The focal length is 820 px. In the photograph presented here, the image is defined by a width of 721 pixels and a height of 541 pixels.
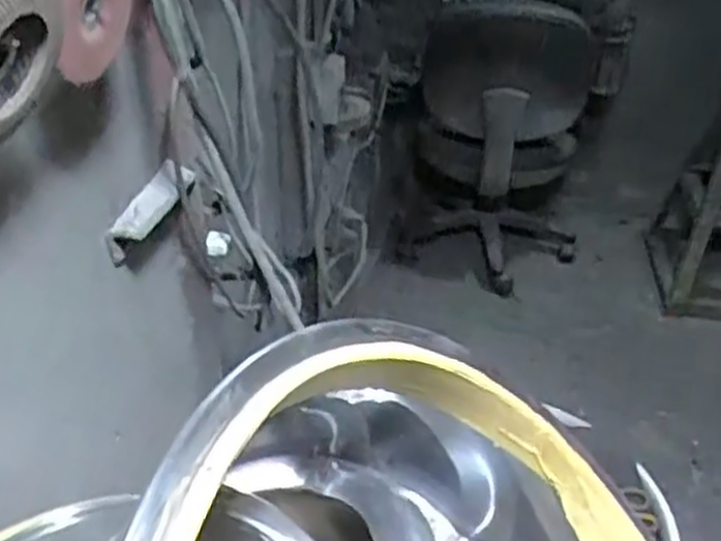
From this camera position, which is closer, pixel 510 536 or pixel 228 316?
pixel 510 536

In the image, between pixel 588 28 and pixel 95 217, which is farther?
pixel 588 28

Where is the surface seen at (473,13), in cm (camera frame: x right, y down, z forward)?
(24.1, -54.7, 175.6)

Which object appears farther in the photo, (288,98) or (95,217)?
(288,98)

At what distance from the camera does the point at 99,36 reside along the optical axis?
0.53 m

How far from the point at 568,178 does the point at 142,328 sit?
1460 mm

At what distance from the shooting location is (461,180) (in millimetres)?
2014

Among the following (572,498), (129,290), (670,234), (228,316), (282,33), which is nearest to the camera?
(572,498)

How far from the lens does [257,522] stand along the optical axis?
15.28 inches

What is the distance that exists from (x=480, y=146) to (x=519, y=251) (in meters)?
0.31

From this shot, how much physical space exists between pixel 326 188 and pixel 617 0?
0.78 metres

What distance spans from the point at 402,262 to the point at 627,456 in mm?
734

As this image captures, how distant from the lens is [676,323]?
6.309 feet

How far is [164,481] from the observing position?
10.82 inches

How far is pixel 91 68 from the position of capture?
531 mm

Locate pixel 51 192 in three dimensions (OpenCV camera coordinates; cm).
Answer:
(-22.0, -5.5, 58.8)

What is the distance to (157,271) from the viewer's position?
770mm

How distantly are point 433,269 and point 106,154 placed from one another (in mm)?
1492

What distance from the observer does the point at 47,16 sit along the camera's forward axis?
434mm

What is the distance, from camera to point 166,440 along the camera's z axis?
0.81 metres

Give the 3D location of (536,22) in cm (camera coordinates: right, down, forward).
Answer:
(37.0, -52.2, 172.9)

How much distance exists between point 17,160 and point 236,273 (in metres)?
0.35

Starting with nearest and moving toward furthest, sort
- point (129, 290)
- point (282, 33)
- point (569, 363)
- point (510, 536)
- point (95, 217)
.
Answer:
point (510, 536) < point (95, 217) < point (129, 290) < point (282, 33) < point (569, 363)
